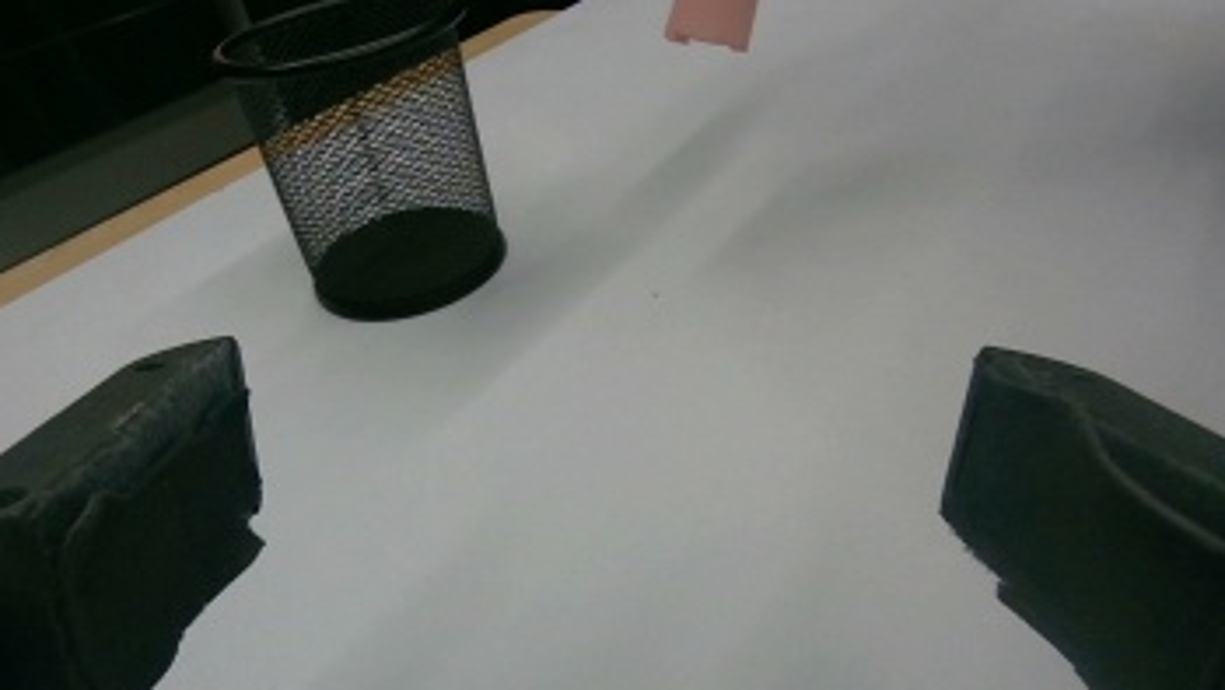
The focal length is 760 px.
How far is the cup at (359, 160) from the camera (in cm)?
27.5
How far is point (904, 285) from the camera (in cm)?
26.3
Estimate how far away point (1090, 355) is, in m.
0.222
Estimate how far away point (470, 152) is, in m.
0.286
